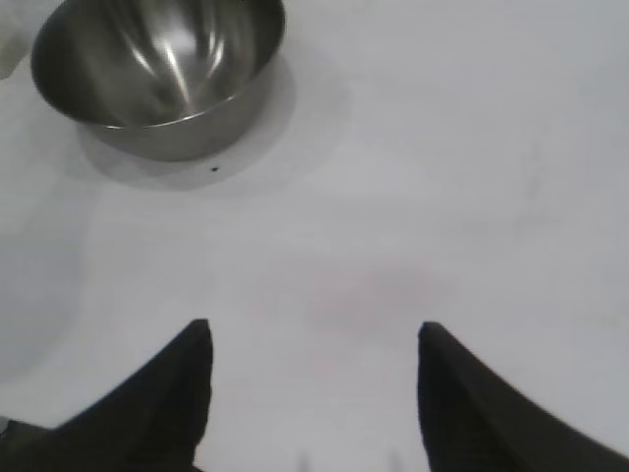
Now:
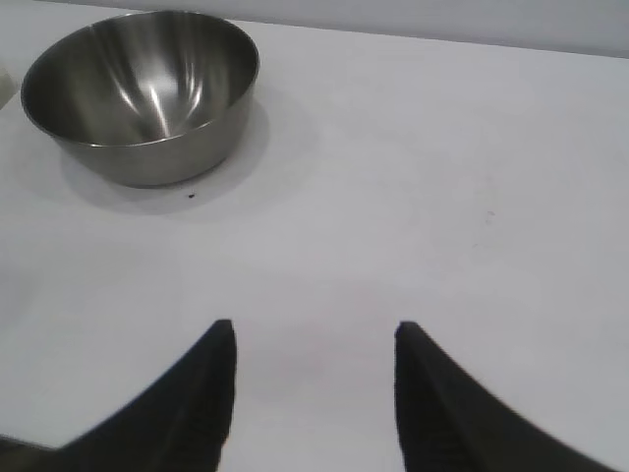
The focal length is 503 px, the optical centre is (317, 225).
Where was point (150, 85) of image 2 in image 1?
[166, 42]
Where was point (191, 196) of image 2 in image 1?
[214, 169]
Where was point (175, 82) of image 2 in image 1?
[193, 37]
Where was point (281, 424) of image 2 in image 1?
[316, 421]
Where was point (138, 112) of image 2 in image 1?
[153, 73]
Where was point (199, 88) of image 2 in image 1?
[220, 44]
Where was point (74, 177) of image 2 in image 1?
[92, 149]
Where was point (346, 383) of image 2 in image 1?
[381, 380]
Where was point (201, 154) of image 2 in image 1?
[224, 129]
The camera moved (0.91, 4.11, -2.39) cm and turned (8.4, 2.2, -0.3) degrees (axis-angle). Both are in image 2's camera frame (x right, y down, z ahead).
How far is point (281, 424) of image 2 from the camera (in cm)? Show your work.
Same point in image 1: (316, 421)
Lens distortion: small
Corrected for the turn = (316, 421) rotated by (-8.4, -2.2, 0.3) degrees = (295, 512)
Disparity in y = 512 - 424 = 88 px
Pixels from centre = 512 - 225 = 287 px
Depth = (focal length × move down - pixels from centre × move ahead) / disparity = (503 × 4.11 - 287 × (-2.39)) / 88 = (2067.33 - (-685.93)) / 88 = 2753.26 / 88 = 31.3 cm
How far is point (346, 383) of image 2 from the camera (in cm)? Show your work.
Same point in image 1: (381, 380)
Lens distortion: small
Corrected for the turn = (381, 380) rotated by (-8.4, -2.2, 0.3) degrees = (364, 465)
Disparity in y = 465 - 383 = 82 px
Pixels from centre = 465 - 225 = 240 px
Depth = (focal length × move down - pixels from centre × move ahead) / disparity = (503 × 4.11 - 240 × (-2.39)) / 82 = (2067.33 - (-573.6)) / 82 = 2640.93 / 82 = 32.2 cm
